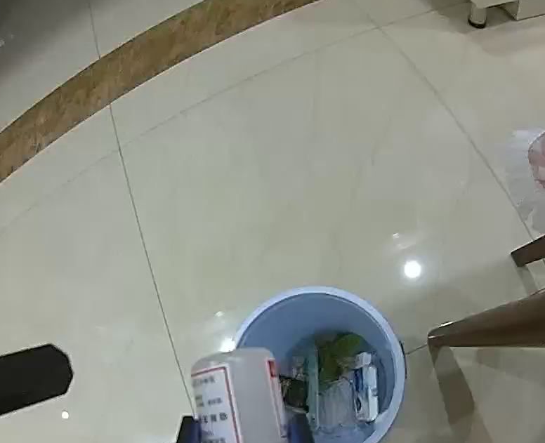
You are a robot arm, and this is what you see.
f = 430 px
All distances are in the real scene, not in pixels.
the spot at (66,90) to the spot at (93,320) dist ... 878 mm
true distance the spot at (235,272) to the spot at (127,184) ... 405 mm
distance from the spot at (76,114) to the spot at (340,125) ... 846 mm
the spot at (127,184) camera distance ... 1088 mm
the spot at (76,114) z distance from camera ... 1286 mm
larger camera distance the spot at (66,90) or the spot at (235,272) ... The spot at (66,90)
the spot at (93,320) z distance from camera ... 954 mm
